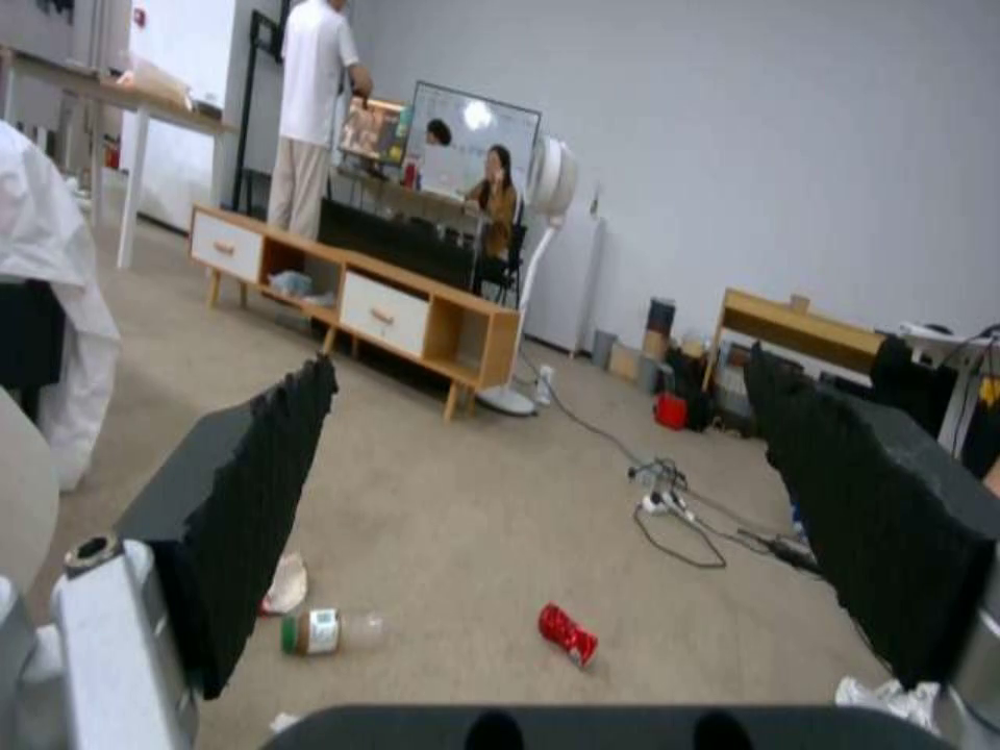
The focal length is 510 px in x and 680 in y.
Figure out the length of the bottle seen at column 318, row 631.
Approximately 17.9 cm.
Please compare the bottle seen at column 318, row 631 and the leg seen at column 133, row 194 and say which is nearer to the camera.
Closer: the bottle
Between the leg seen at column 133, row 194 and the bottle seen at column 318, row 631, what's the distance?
Around 274.4 cm, point to point.
